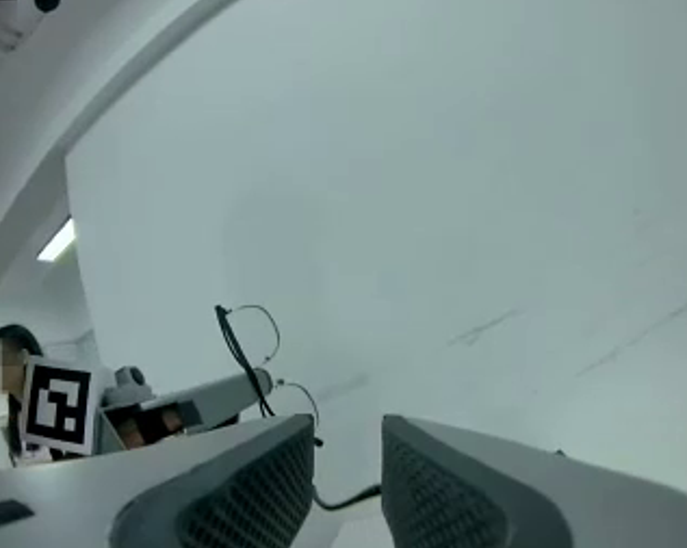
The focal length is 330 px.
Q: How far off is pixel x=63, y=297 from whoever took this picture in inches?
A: 136.5 in or so.
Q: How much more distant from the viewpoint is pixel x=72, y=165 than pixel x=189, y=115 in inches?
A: That's about 7.0 in.
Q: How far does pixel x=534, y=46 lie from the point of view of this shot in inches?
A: It's roughly 21.0 in from the lens.
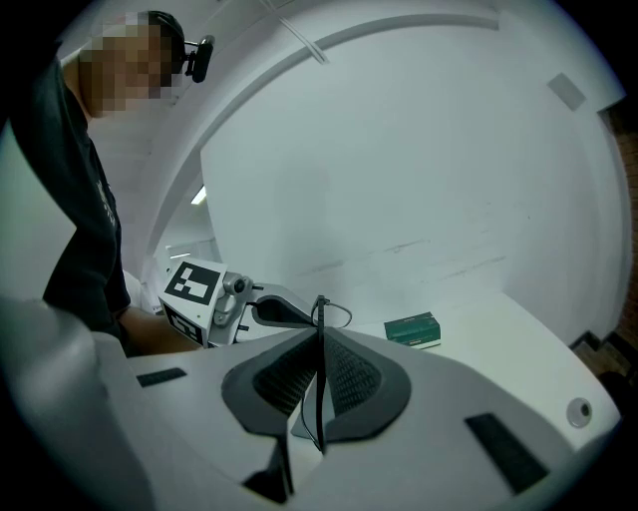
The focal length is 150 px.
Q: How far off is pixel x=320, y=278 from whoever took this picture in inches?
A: 25.4 in or so.
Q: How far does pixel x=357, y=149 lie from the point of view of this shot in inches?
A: It's roughly 19.2 in from the lens.
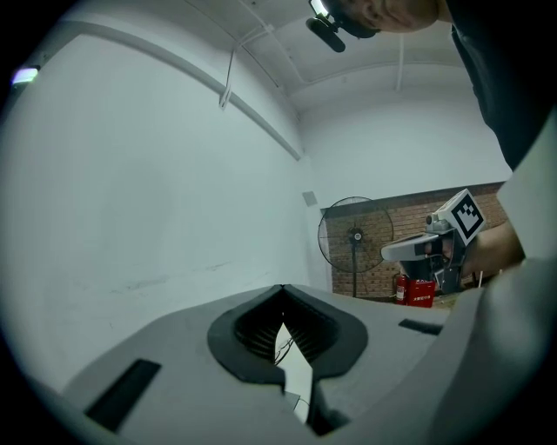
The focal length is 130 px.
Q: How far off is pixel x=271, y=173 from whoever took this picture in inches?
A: 42.5 in or so.
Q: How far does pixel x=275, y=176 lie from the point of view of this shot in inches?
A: It's roughly 45.1 in from the lens.
